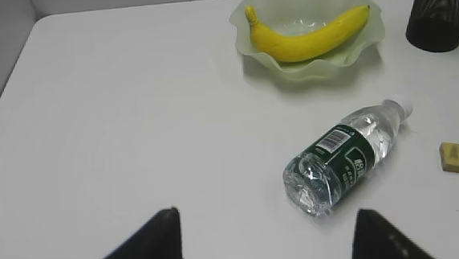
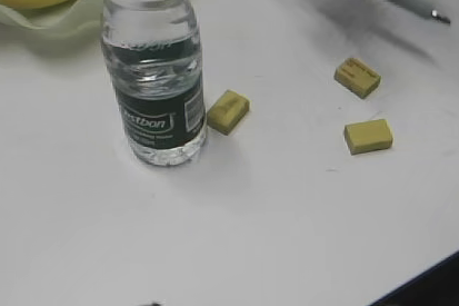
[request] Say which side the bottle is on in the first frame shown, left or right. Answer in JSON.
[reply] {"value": "right"}
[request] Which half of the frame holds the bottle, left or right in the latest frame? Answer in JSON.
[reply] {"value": "left"}
